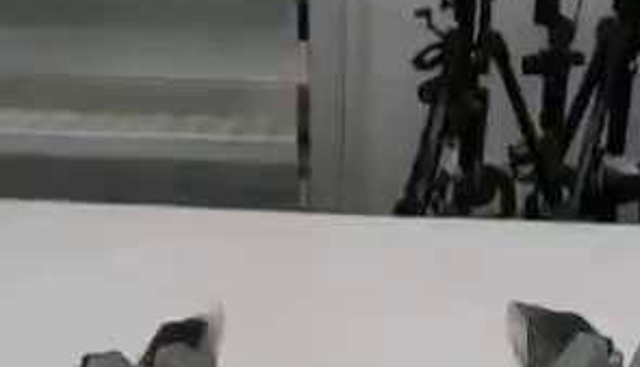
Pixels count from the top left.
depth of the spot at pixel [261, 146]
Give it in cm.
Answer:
Looks like 111.6 cm.
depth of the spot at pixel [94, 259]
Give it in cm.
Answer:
Looks like 58.7 cm.
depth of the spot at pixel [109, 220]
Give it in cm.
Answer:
Looks like 66.8 cm.
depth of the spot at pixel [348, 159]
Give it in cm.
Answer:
Looks like 164.5 cm.
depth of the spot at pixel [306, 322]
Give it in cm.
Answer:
Looks like 48.8 cm.
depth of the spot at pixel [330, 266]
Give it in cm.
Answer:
Looks like 57.1 cm.
